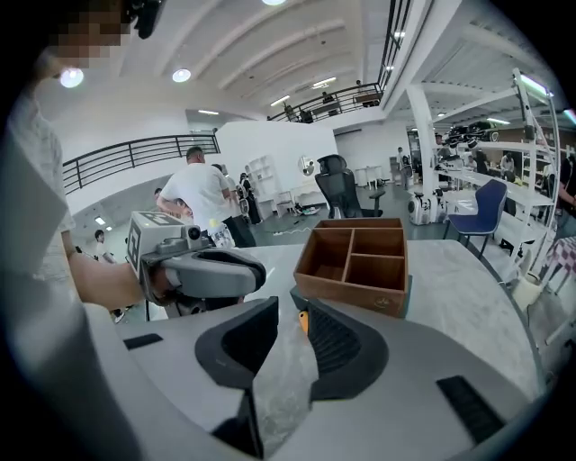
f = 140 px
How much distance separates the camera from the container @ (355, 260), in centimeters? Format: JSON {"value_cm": 23.1}
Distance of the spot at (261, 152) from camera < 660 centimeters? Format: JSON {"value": true}
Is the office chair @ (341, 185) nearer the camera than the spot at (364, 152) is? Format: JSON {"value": true}
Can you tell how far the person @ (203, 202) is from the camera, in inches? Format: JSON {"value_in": 43.4}
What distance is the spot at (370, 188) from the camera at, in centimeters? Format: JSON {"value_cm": 433.3}
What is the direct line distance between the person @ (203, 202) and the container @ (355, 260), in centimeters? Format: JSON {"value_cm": 130.5}
